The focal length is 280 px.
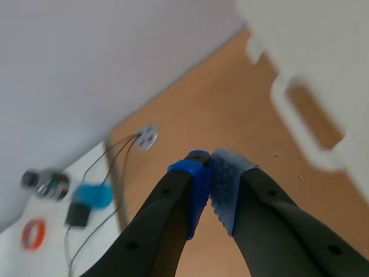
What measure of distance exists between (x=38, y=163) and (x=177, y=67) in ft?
1.685

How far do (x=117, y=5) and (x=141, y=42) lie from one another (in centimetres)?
9.9

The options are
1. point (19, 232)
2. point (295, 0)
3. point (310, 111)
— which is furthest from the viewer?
point (19, 232)

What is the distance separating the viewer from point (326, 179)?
489mm

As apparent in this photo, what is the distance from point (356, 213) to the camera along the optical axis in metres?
0.448

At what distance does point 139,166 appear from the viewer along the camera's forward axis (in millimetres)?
733

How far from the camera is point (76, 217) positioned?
0.722 meters

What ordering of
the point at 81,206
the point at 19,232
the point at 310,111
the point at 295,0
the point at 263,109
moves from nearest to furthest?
the point at 295,0, the point at 310,111, the point at 263,109, the point at 81,206, the point at 19,232

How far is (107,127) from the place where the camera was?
833 mm

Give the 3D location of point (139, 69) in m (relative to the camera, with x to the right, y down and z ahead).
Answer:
(-0.113, -0.171, 0.712)

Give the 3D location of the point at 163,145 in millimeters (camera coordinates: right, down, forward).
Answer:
(-54, 19, 715)

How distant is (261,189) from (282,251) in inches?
0.87

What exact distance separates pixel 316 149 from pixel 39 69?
23.13 inches

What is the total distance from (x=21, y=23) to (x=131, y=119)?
1.167 feet

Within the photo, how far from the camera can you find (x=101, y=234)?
702 mm

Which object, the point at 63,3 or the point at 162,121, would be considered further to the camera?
the point at 162,121

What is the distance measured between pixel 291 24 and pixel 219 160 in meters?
0.323

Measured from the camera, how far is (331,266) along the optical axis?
0.060m

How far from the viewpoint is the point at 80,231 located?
0.748 m

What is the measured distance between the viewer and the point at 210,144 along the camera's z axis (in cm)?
64.1

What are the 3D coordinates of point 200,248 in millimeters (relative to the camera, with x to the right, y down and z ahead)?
(32, 221, 558)

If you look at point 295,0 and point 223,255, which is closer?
point 295,0

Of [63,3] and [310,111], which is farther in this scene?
[63,3]
